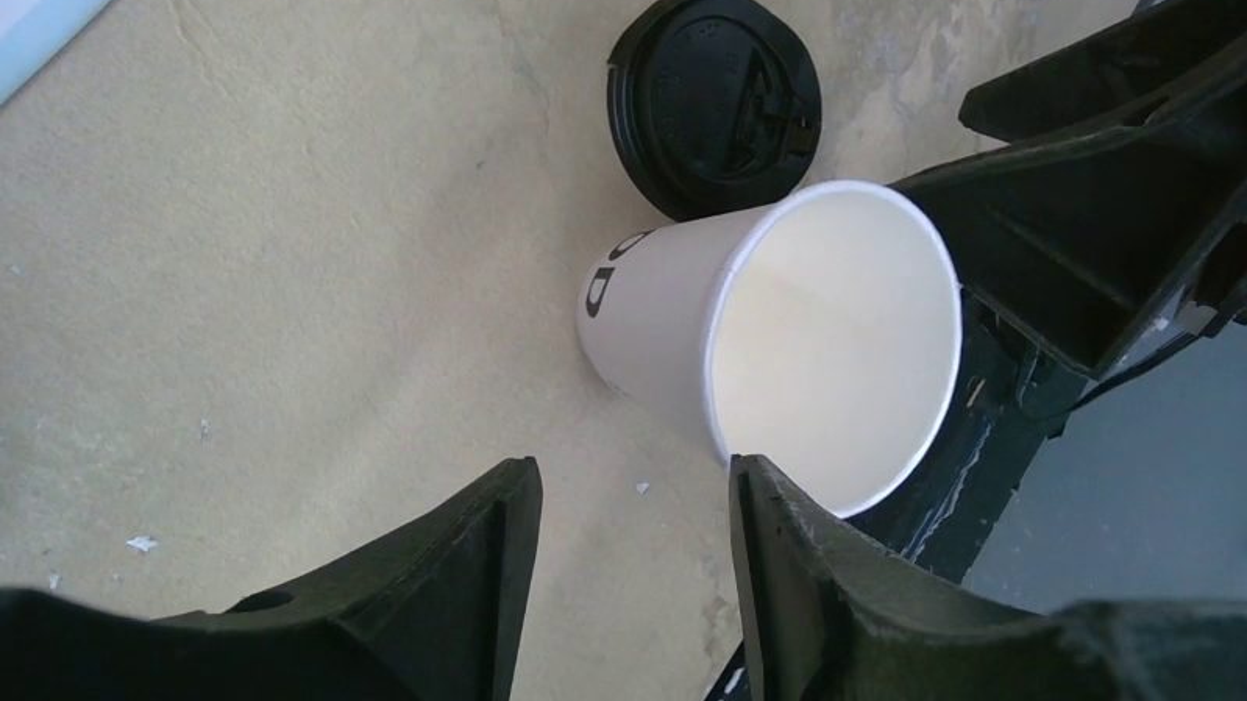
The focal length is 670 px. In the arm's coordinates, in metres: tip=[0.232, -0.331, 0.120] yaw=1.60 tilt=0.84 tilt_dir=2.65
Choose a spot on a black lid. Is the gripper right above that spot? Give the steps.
Black lid: pixel (714, 100)
Where the gripper would land: (504, 394)
Offset right in the picture ≈ 0.076 m
Offset up in the picture ≈ 0.107 m
Picture right, in the arm's axes = (cos(yaw), sin(yaw)) = (cos(1.60), sin(1.60)) = (-0.029, 1.000)
Picture up, in the arm's axes = (-sin(yaw), cos(yaw)) = (-1.000, -0.029)
Move = offset right × picture right + offset up × picture up = 0.076 × (-0.029, 1.000) + 0.107 × (-1.000, -0.029) = (-0.109, 0.073) m
Target = tip + move = (0.232, -0.331) + (-0.109, 0.073) = (0.123, -0.258) m
Length of the move = √((-0.109)² + 0.073²) = 0.131 m
Lined up (within 0.02 m)? 0.131 ≥ 0.02, so no
